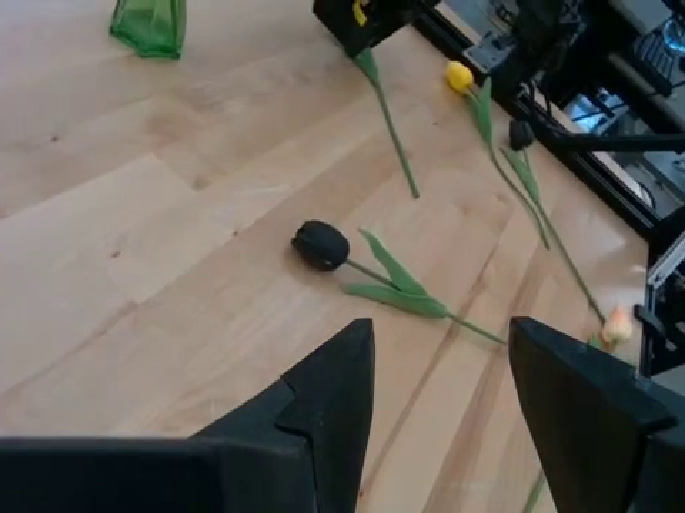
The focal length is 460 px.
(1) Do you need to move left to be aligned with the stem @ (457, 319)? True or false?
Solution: False
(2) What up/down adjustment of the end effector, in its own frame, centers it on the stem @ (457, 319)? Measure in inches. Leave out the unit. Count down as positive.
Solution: 6
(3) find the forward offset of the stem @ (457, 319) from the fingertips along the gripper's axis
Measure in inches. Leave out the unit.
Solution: 12
